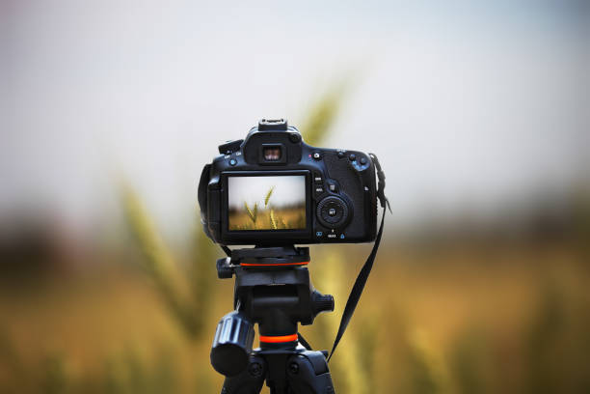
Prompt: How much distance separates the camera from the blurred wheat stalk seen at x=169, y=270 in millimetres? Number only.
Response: 972

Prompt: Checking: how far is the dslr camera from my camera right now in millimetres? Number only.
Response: 731

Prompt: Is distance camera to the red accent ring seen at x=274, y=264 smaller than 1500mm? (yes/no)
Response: Yes

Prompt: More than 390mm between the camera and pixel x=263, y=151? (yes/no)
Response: Yes

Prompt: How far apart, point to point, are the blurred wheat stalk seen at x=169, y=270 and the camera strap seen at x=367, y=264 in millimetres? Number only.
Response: 276

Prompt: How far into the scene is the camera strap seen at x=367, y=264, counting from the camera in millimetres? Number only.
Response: 774

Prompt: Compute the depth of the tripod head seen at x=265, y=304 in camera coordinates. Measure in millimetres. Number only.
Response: 738

